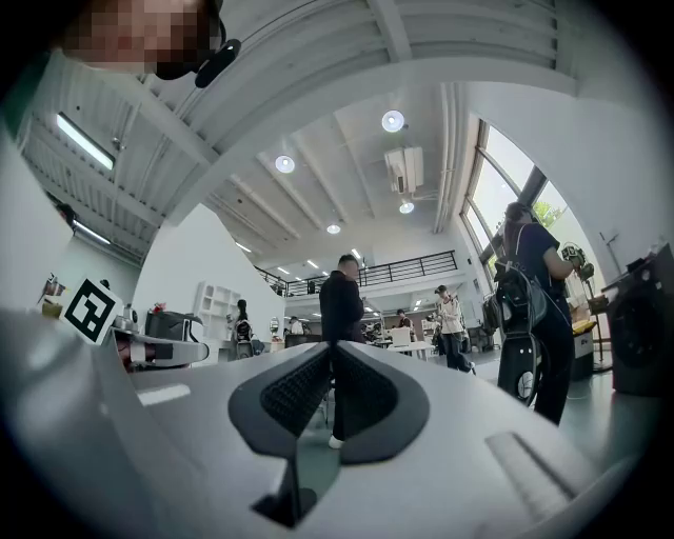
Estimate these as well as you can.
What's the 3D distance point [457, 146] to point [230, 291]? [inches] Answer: Looks like 260.0 in.
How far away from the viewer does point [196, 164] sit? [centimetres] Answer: Roughly 135.0 cm from the viewpoint.
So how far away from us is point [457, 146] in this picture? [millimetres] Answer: I'd estimate 2836 mm.
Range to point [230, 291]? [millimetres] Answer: Roughly 3341 mm.
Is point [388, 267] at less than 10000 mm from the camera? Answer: yes
